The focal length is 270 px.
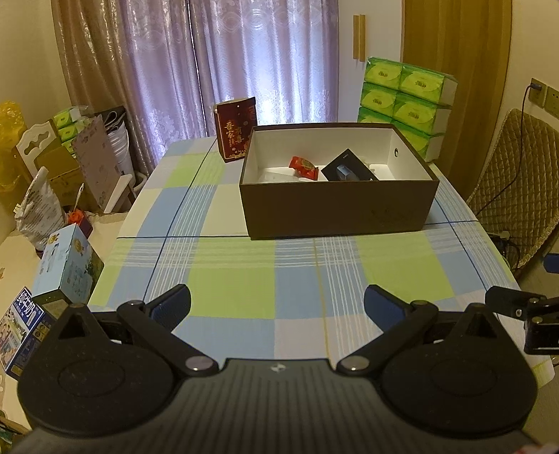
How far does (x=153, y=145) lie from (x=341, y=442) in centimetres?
189.2

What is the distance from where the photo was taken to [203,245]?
0.482 meters

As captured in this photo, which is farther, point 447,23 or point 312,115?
point 312,115

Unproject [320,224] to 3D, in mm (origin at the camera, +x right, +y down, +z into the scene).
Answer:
(71, -5, 458)

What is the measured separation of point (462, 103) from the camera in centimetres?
72.1

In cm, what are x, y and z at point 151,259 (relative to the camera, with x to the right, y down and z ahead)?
(-23.9, 6.2, 45.7)

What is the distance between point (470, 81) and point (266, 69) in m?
1.119

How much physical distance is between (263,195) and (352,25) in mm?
1098

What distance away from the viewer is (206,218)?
536mm

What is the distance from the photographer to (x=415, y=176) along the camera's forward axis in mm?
482

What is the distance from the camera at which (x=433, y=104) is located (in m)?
0.535

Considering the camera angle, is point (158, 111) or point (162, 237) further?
point (158, 111)

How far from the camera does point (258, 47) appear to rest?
4.206 feet

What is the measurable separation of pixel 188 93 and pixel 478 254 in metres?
1.614

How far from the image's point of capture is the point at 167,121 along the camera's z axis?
153.8cm

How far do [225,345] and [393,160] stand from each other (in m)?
0.542

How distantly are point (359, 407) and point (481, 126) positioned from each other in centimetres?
116.3

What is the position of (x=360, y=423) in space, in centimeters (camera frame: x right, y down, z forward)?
(1.6, 3.9, 4.0)

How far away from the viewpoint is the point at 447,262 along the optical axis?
1.348ft

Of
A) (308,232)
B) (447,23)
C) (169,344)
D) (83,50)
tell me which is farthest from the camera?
(83,50)

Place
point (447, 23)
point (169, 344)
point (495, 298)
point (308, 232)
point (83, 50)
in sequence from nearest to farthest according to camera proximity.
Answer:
point (169, 344), point (495, 298), point (308, 232), point (447, 23), point (83, 50)

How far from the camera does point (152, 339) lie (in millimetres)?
68

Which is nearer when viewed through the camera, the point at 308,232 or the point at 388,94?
the point at 308,232
